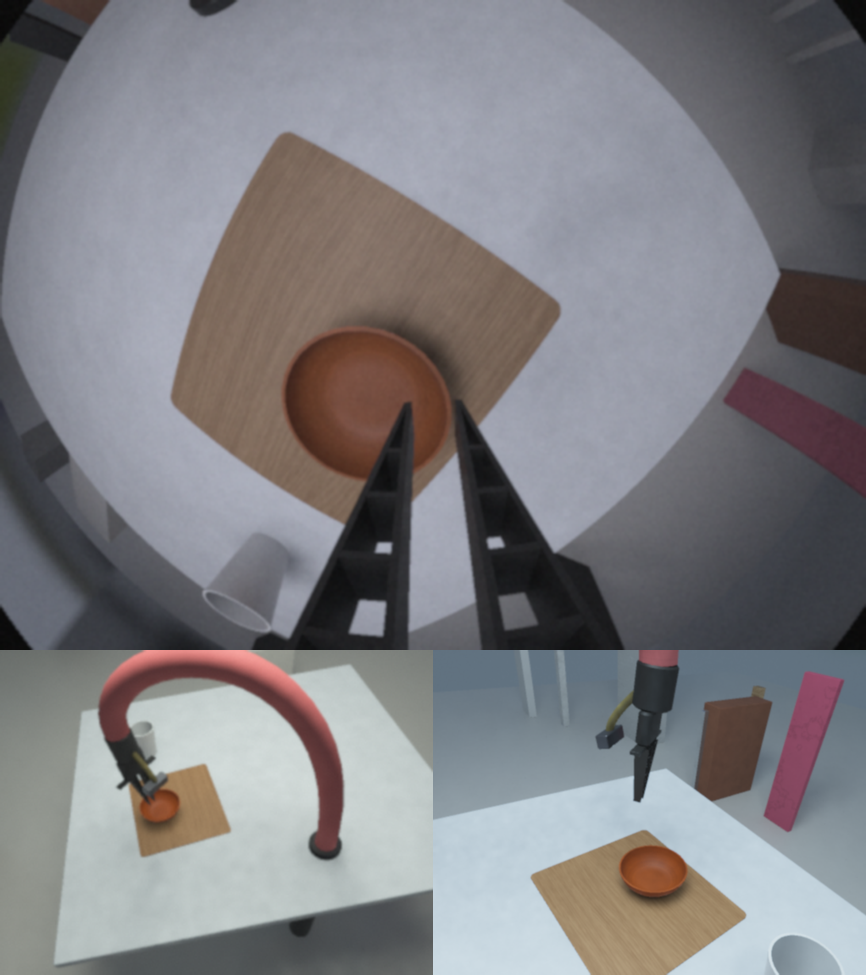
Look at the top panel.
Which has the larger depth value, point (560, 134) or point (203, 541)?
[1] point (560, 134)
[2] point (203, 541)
[2] point (203, 541)
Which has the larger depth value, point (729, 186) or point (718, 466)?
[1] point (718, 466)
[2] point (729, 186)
[1] point (718, 466)
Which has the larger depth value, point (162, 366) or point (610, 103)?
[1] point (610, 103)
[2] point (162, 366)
[2] point (162, 366)
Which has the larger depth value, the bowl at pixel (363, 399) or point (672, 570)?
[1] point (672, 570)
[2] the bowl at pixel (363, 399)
[1] point (672, 570)
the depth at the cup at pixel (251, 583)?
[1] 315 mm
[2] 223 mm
[2] 223 mm
